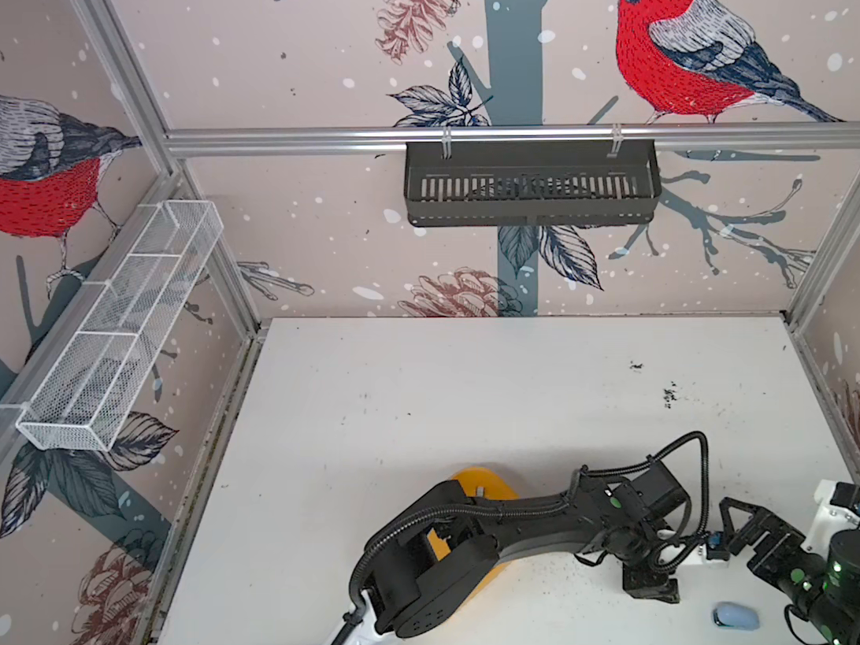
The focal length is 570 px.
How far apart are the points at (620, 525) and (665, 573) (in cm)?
16.0
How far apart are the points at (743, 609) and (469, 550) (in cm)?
55.1
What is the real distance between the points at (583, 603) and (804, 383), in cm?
63.4
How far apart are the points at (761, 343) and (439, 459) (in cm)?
71.3
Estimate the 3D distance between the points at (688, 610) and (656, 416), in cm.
35.4
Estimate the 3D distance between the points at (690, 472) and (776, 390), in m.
0.45
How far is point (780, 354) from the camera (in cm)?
117.8
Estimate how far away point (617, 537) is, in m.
0.66
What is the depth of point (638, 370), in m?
1.15
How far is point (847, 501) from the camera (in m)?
0.63
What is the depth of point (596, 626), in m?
0.84
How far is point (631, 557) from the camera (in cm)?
75.2
